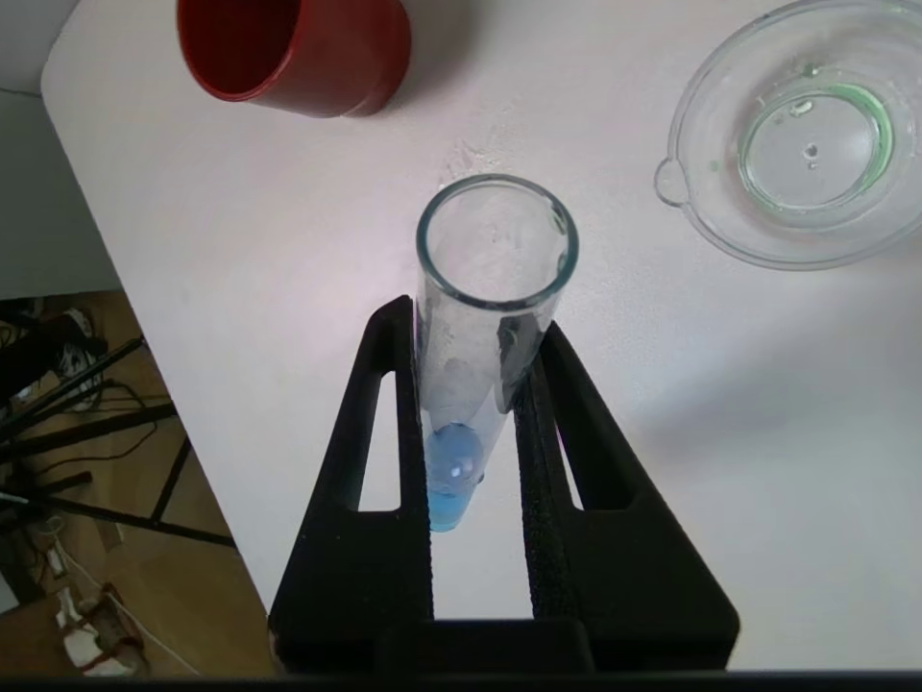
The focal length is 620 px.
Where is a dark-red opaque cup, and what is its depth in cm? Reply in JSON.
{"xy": [303, 56], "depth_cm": 26.1}
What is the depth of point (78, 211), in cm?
75.2
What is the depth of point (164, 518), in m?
1.893
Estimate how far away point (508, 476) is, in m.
0.329
